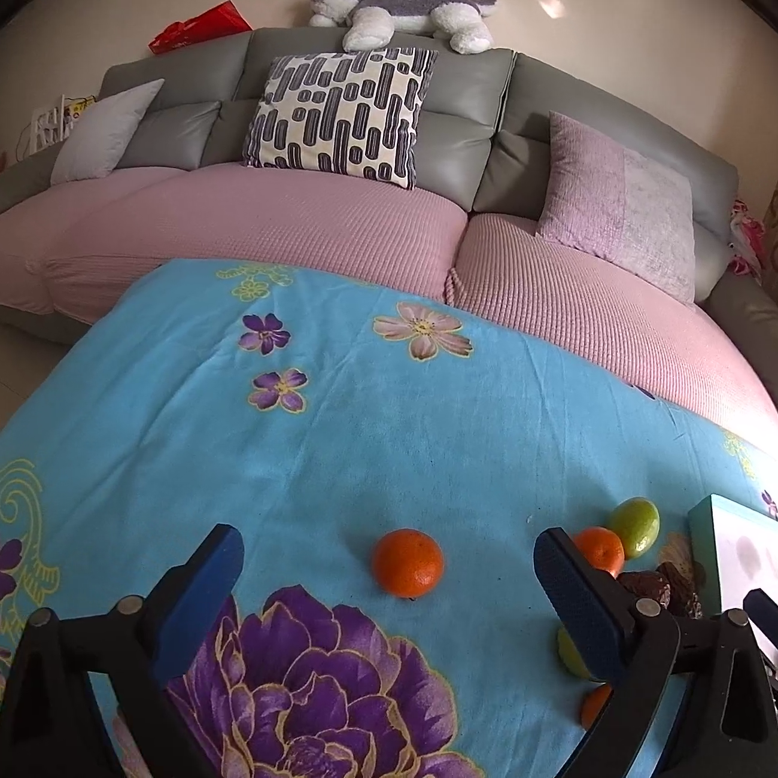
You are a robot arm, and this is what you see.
- What should the robot do to move the orange at column 407, row 558 to where the blue flowered cloth at column 311, row 412 is? Give the distances along the camera's left/right, up/down and forward/back.
(A) 5.9 cm left, then 7.1 cm up, then 7.2 cm forward
(B) 5.9 cm left, then 7.1 cm down, then 7.2 cm forward
(C) 5.9 cm right, then 7.1 cm up, then 7.2 cm forward
(D) 5.9 cm right, then 7.1 cm down, then 7.2 cm forward
- (A) 5.9 cm left, then 7.1 cm up, then 7.2 cm forward
- Does the green fruit at column 634, row 519 need moving right or left to be centred horizontally in the frame?
(A) left
(B) right
- (A) left
- Would the gripper, opening to 1.9 cm, be too small for the orange at column 407, row 558?
(A) No
(B) Yes
- (B) Yes
